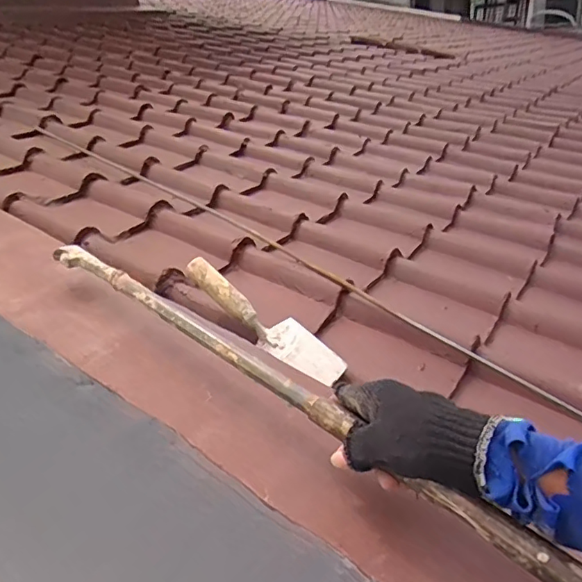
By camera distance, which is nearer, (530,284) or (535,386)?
(535,386)

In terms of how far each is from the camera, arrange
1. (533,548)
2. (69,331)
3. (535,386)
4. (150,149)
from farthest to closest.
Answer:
(150,149), (535,386), (69,331), (533,548)

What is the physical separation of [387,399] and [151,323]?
340 millimetres

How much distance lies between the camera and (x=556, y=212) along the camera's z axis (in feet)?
4.568

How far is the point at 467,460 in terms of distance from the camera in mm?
378

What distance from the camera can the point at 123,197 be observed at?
1169 millimetres

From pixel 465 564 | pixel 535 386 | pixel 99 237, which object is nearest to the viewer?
pixel 465 564

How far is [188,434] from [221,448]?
0.037 meters

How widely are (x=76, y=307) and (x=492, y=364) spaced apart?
0.574 metres

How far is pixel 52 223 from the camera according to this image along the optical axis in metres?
1.054

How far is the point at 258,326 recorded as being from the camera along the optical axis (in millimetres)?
735

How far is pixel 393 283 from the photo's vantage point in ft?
3.307

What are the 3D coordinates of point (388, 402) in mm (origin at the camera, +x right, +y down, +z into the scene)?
(80, 92, 430)

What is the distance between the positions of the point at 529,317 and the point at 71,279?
2.458ft

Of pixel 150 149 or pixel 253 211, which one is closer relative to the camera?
pixel 253 211

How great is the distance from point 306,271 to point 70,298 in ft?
1.307

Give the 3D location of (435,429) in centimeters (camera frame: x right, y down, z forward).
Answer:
(10.9, 10.4, 39.3)

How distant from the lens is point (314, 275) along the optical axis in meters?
0.918

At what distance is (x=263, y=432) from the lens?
0.530m

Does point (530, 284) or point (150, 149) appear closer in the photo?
point (530, 284)

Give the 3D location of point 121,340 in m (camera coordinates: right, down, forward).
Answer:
(-0.201, 0.059, 0.620)

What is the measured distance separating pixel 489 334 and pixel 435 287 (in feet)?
0.463

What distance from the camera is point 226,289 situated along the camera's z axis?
73.3cm
